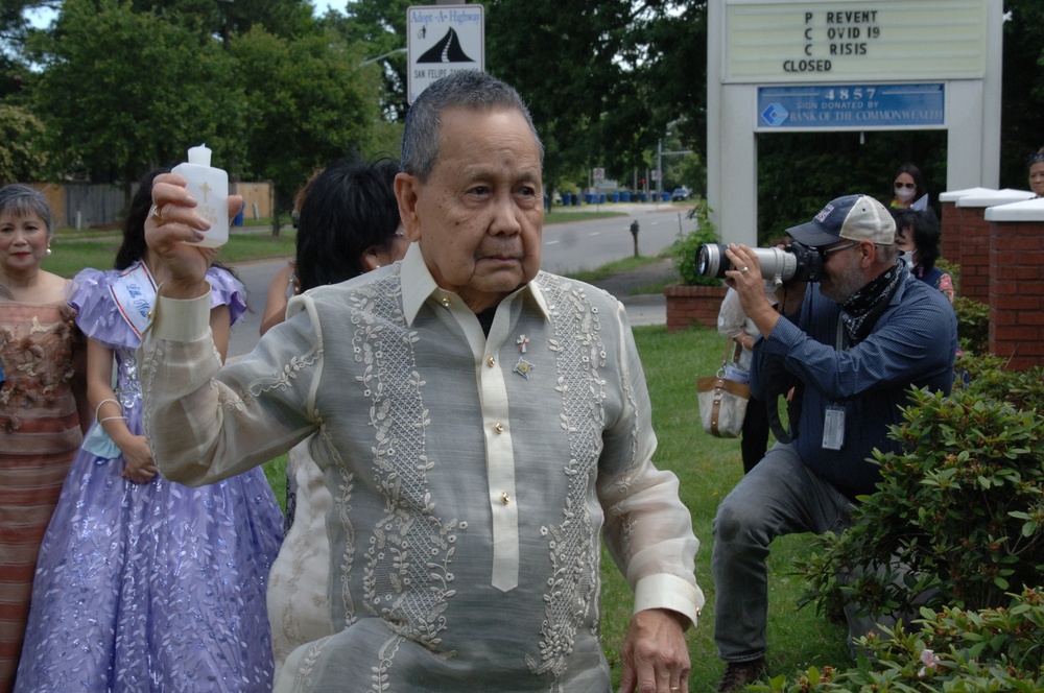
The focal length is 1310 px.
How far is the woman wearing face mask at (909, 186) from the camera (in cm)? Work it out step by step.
Edges: (909, 163), (909, 208)
Actual size ≈ 33.8 cm
Apparent size = 208 - 163 = 45 px
Depth = focal length * actual size / apparent size = 1310 * 33.8 / 45 = 984.0 cm
